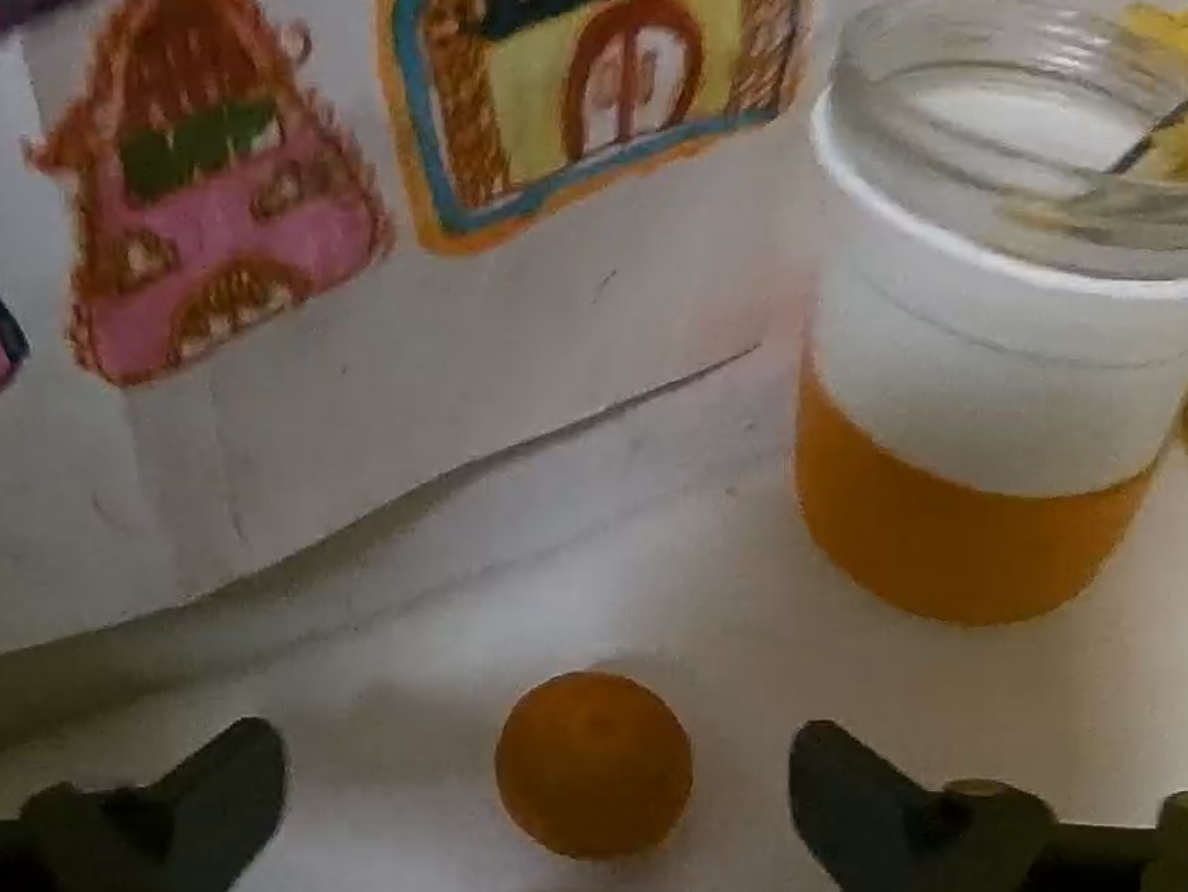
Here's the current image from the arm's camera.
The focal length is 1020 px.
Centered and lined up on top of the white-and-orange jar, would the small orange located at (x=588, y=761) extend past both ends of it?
no
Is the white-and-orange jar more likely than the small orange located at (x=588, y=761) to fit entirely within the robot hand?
no
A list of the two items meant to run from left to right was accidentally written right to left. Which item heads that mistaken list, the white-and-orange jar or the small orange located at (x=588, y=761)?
the white-and-orange jar
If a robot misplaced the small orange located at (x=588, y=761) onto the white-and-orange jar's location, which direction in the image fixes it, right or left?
left
